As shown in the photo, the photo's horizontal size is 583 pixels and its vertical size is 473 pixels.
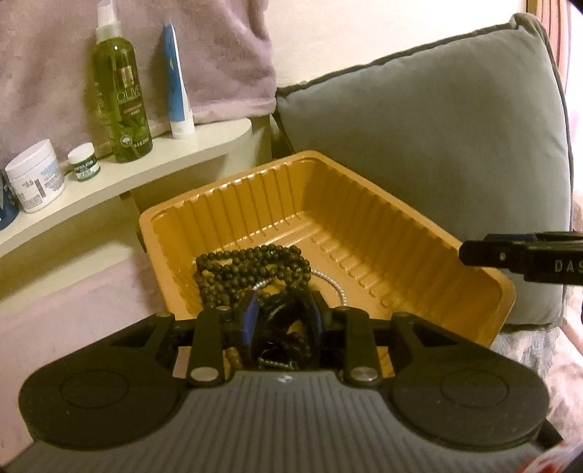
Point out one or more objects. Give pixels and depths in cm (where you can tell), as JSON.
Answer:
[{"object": "ribbed orange tray", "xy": [383, 218], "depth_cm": 23.9}, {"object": "blue-and-white tube", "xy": [177, 80], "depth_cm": 23.5}, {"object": "thin silver chain", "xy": [333, 284]}, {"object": "dark beaded necklace", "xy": [251, 271]}, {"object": "green spray bottle", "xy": [122, 98], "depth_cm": 20.5}, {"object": "curved cream shelf", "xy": [204, 146], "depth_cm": 26.0}]

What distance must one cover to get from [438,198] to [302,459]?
0.828 ft

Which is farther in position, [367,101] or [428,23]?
[428,23]

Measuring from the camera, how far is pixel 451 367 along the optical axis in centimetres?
5.5

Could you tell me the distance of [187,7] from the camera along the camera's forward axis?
0.21 m

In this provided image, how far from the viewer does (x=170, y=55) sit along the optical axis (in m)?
0.22

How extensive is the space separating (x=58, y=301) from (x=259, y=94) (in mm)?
360

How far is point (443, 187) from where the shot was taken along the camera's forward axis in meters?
0.22

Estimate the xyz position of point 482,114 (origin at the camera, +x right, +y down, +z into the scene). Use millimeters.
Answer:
(182, -108, 182)

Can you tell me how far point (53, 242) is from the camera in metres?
0.27

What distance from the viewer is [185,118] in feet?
0.87

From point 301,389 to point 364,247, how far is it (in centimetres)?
22.4

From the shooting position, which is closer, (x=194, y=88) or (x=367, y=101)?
(x=367, y=101)

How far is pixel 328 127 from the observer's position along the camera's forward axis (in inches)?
11.39

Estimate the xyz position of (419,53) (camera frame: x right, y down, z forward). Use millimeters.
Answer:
(147, -194, 221)

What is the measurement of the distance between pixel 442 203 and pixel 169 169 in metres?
0.27

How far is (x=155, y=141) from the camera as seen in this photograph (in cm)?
28.0

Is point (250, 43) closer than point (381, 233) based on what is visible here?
No
